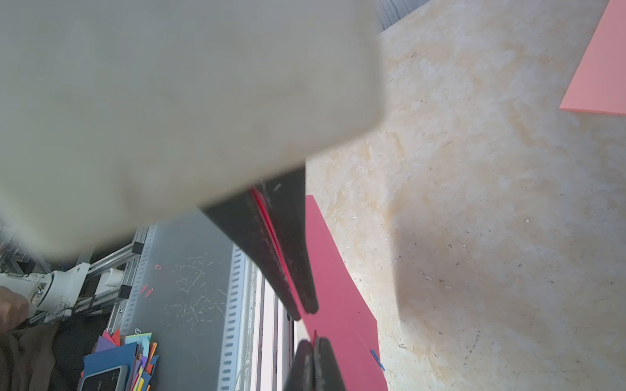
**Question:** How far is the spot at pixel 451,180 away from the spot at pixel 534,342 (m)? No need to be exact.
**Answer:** Looks like 0.17 meters.

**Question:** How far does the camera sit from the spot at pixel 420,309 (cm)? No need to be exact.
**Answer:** Close to 29 centimeters.

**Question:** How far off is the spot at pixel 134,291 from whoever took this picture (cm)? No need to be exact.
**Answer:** Roughly 66 centimeters from the viewpoint.

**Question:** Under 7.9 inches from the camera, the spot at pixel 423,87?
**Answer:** no

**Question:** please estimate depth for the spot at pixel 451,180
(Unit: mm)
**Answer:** I'd estimate 327 millimeters.

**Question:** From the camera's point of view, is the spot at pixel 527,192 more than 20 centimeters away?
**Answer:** yes

